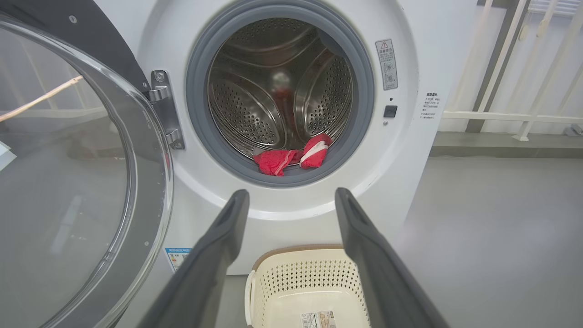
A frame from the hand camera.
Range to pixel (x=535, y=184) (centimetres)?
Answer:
102.4
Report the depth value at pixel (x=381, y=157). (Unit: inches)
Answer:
17.7
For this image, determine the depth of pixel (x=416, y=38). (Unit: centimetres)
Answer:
33.2
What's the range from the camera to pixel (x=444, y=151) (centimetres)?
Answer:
125.2
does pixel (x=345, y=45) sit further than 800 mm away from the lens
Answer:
no
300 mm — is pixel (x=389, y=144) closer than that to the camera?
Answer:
no
